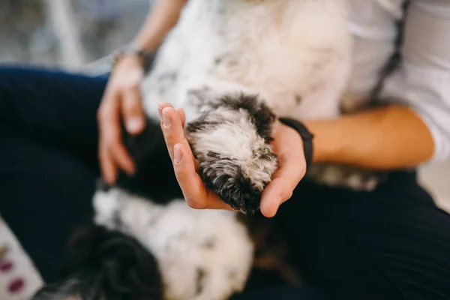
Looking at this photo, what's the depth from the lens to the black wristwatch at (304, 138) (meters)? 0.530
